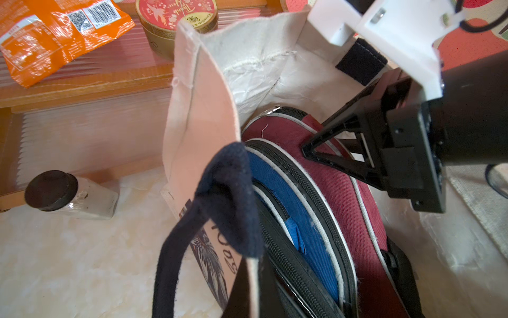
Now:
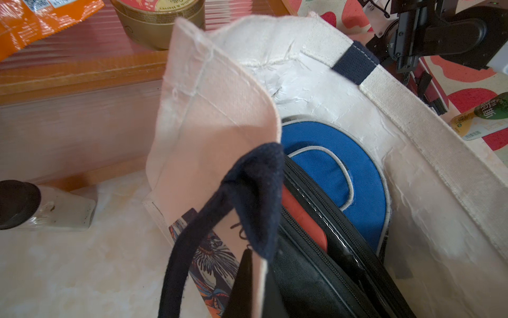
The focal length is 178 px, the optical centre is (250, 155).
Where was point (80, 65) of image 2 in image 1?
[114, 74]
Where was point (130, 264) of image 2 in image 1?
[147, 251]
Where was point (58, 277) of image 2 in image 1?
[86, 259]
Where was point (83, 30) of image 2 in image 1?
[118, 46]
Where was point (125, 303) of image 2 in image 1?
[143, 285]
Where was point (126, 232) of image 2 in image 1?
[144, 222]
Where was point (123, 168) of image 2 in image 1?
[143, 165]
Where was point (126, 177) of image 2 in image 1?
[145, 173]
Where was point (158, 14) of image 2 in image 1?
hidden
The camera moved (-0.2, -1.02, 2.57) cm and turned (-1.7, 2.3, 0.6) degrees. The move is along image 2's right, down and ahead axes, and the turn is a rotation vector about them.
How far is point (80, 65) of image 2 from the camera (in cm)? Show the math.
In image 1: (114, 74)
Lens distortion: small, but non-square pixels can throw off triangulation
Depth by eye ≈ 17.2 cm
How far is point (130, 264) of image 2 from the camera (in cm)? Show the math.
In image 1: (147, 251)
Lens distortion: small, but non-square pixels can throw off triangulation
Depth by eye ≈ 24.9 cm
